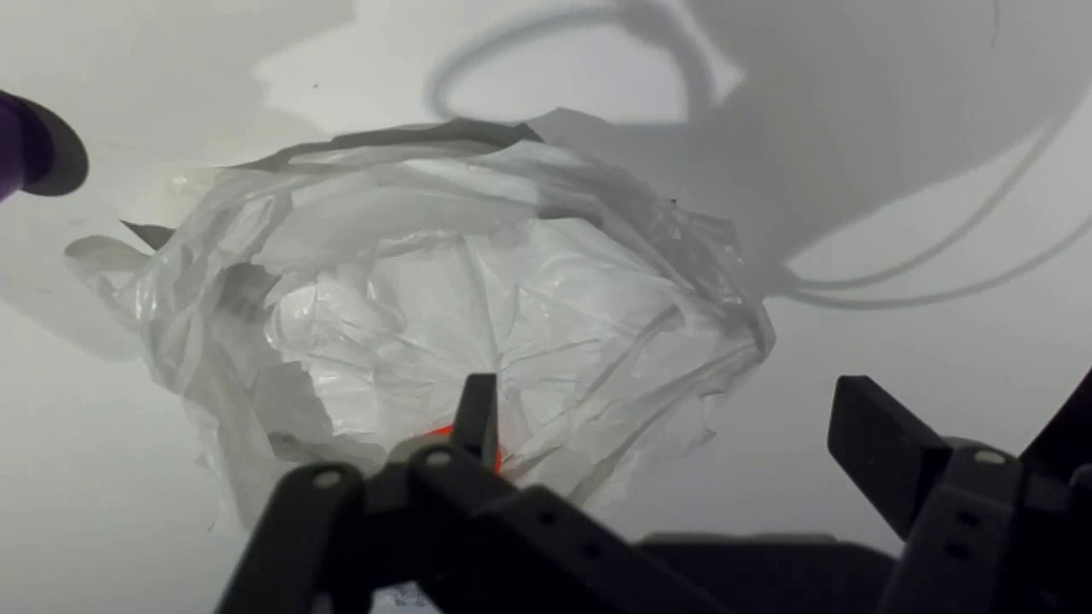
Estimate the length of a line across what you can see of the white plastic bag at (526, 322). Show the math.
Physical size: about 29.7 cm
Edges: (141, 340), (764, 311)
Size in pixels = sqrt((764 - 141)^2 + (340 - 311)^2) = 624 px
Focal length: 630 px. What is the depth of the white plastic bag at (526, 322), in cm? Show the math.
Distance = focal length * physical size / size in pixels = 630 * 29.7 / 624 = 30.0 cm
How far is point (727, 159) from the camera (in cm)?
31.8
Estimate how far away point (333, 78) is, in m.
0.276
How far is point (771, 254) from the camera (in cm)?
35.7
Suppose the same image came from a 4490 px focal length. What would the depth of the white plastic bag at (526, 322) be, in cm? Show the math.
Distance = focal length * physical size / size in pixels = 4490 * 29.7 / 624 = 213.7 cm
